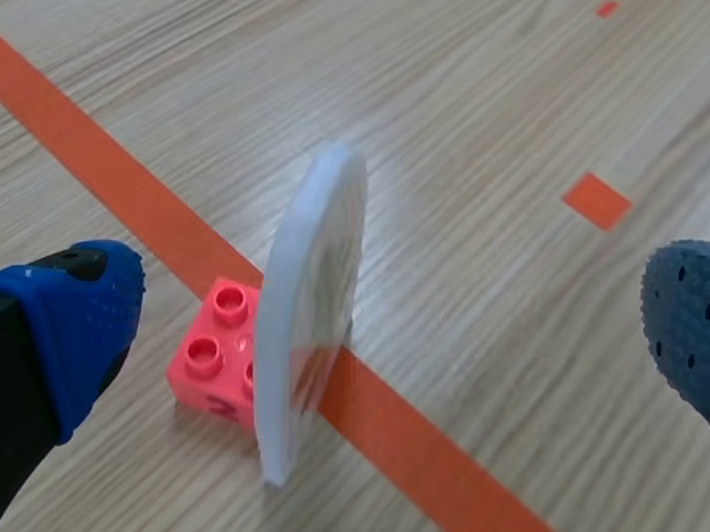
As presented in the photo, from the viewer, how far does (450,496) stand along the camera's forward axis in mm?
165

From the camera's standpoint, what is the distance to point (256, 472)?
16.5 cm

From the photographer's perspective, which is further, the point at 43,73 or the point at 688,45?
the point at 688,45

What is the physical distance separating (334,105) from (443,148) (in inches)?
1.79

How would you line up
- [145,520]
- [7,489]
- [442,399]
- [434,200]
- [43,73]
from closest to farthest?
[7,489], [145,520], [442,399], [434,200], [43,73]

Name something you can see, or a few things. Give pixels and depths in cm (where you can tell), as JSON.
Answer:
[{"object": "small red brick", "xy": [215, 354], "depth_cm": 16.2}, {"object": "card", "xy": [310, 310]}]

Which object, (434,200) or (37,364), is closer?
(37,364)

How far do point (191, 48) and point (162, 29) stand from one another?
0.059 ft

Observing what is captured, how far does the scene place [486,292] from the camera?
19.9cm

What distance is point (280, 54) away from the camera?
0.25m

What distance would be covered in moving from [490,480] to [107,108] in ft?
0.60

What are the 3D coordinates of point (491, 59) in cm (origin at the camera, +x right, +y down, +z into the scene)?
(5.7, -8.7, 26.0)

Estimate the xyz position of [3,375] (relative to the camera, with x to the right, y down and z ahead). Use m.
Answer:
(-0.046, 0.014, 0.081)

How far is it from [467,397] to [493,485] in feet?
0.08

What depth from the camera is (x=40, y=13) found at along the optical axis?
0.26 metres

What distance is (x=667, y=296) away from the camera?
0.11 m

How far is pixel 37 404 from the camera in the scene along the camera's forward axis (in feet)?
0.29

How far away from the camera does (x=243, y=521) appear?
0.16 meters
